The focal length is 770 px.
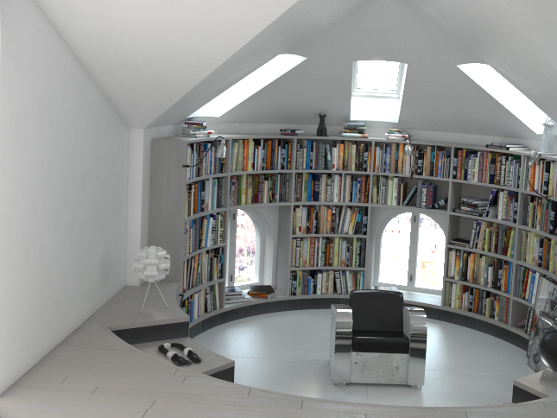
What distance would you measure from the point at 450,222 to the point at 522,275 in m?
1.06

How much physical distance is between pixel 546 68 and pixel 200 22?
246 centimetres

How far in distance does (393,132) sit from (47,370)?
5.05 metres

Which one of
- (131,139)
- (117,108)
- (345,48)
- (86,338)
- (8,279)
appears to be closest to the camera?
(8,279)

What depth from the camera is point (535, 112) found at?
795 centimetres

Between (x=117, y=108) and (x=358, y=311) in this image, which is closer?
(x=117, y=108)

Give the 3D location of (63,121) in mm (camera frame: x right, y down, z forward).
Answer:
(-1516, -622, 5454)

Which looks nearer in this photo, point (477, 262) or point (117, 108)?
point (117, 108)

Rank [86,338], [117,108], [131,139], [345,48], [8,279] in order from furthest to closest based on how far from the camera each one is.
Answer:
[345,48]
[131,139]
[117,108]
[86,338]
[8,279]

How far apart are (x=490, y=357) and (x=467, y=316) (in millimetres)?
971

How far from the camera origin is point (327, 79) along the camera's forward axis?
8.20 meters

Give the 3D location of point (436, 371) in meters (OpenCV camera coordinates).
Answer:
(1.50, 1.54, 7.33)

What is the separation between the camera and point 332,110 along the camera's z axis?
885 cm

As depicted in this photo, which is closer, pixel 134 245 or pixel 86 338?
pixel 86 338

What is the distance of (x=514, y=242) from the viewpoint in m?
8.15

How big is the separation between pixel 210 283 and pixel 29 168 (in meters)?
3.53

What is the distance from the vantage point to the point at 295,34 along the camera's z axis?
6352 millimetres

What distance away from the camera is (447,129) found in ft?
29.1

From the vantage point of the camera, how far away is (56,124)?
17.5ft

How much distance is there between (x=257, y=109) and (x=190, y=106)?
127cm

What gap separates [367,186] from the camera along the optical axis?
906 centimetres

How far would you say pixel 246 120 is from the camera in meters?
8.69

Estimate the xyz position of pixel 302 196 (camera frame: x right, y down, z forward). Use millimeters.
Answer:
(285, -149, 8978)
